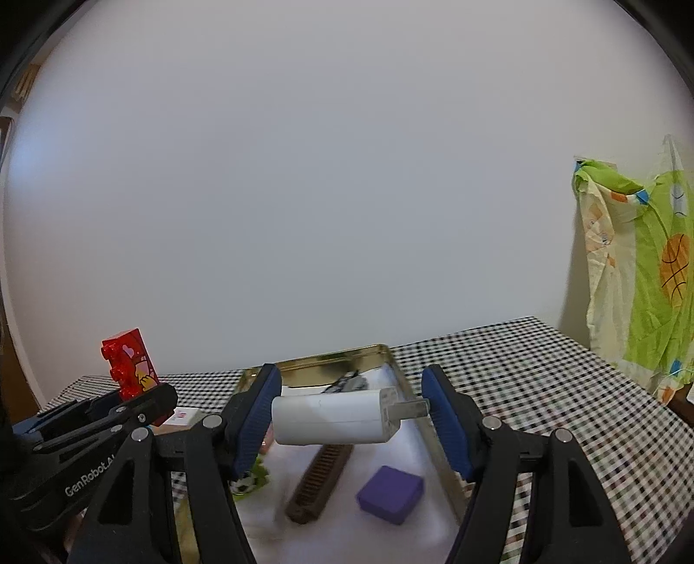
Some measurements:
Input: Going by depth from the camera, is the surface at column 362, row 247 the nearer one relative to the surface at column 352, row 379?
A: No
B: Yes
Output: A: No
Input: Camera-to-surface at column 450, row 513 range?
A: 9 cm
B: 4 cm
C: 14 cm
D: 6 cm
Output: C: 14 cm
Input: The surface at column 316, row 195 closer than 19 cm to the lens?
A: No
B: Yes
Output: A: No
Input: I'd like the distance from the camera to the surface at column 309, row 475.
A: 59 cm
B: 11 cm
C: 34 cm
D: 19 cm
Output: D: 19 cm
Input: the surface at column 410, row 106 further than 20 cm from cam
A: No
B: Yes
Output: B: Yes
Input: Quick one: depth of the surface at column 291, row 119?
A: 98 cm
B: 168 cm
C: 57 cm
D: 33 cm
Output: D: 33 cm
